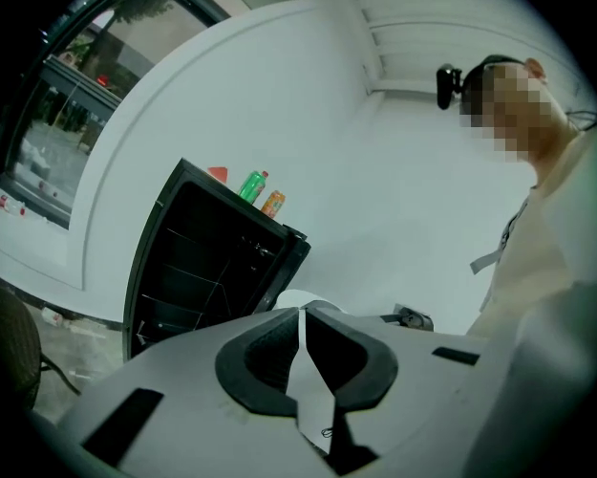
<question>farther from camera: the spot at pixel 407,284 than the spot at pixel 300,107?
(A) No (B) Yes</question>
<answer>(A)</answer>
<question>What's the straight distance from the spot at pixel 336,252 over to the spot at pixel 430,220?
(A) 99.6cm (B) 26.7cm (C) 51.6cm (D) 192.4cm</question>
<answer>(C)</answer>
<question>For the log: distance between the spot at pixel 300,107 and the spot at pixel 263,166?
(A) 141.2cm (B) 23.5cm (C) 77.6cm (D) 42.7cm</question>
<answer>(D)</answer>
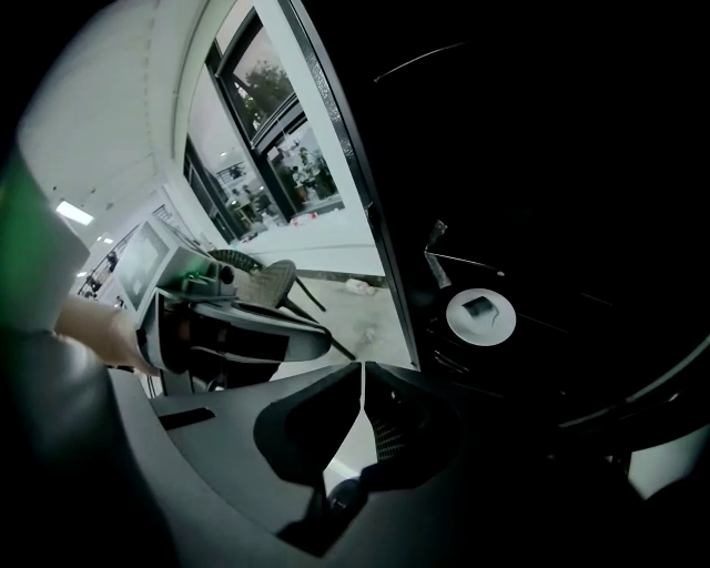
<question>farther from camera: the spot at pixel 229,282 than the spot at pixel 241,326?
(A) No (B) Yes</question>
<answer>(B)</answer>
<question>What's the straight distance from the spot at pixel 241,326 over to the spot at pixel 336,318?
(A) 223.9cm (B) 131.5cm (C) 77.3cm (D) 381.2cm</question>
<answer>(C)</answer>
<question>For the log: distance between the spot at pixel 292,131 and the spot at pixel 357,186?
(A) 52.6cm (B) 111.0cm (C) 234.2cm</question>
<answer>(B)</answer>
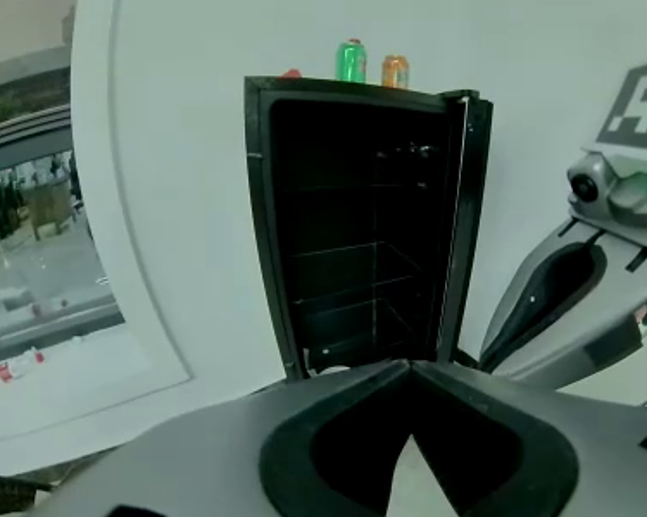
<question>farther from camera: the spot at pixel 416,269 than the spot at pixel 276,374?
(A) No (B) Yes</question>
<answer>(A)</answer>
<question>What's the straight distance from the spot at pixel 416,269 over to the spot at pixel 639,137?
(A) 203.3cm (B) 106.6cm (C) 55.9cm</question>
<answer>(C)</answer>
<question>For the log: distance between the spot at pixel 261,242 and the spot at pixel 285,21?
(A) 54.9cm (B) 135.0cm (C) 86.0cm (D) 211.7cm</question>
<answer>(A)</answer>
